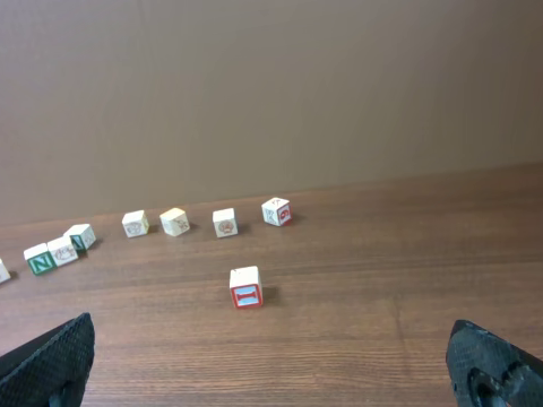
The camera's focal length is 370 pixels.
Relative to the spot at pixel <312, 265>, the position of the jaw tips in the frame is lower.
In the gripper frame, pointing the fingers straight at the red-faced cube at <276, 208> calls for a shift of 0.5 cm to the right and 15.1 cm down.
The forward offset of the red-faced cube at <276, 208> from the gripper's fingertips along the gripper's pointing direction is 39.6 cm.
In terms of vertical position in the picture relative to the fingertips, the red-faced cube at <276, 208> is further up.
